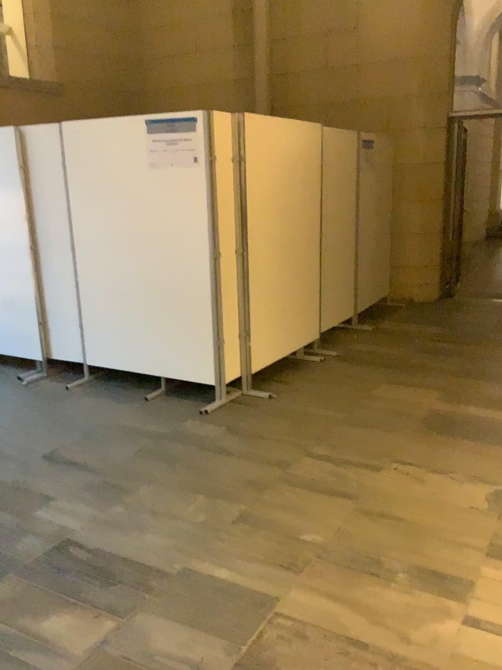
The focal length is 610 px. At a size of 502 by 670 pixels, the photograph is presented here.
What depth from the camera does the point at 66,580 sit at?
2.41 m

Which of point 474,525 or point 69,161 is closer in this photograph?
point 474,525

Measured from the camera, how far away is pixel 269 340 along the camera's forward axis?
4694mm

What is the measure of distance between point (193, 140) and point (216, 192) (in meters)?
0.35

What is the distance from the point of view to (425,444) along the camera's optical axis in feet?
11.6

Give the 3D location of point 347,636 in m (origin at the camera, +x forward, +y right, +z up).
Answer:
(2.06, 0.32, -1.01)

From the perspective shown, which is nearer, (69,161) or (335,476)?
(335,476)

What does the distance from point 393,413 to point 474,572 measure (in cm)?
169

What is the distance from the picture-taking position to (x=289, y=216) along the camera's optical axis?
15.6 feet

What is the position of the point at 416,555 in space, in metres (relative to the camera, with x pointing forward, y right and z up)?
(2.50, 0.67, -0.90)

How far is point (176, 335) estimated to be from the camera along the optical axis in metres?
4.35

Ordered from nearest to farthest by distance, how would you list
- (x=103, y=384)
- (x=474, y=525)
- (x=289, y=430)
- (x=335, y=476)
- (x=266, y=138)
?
(x=474, y=525), (x=335, y=476), (x=289, y=430), (x=266, y=138), (x=103, y=384)

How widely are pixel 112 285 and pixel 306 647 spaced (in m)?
3.10

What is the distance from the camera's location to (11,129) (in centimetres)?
472

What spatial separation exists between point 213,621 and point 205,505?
81cm

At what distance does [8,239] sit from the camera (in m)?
4.91

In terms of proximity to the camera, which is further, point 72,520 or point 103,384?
point 103,384

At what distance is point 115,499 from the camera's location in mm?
3016

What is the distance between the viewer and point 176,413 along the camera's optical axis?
411cm

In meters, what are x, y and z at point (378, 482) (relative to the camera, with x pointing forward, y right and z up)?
(3.11, 0.65, -0.75)

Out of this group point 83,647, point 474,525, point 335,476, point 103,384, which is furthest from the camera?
point 103,384

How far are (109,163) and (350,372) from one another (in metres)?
2.36

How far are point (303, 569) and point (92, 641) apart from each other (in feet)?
2.72
